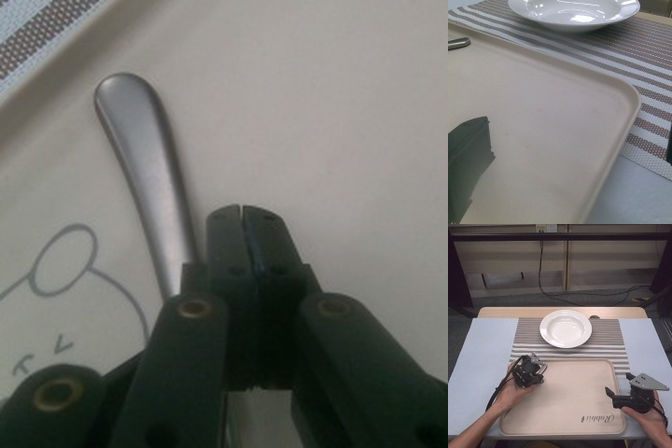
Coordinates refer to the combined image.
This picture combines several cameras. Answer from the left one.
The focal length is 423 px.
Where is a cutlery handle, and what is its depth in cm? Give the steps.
Position in the image: (146, 167)
Edge pixels: (130, 189), (179, 172)
Span in the image = √((179 − 130)² + (189 − 172)²) = 52 px
True span ≈ 1.5 cm
Distance = focal length × true span / span in the image = 423 × 1.5 / 52 = 12.2 cm
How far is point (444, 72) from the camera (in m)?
0.129
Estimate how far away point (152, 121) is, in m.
0.123
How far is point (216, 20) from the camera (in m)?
0.134
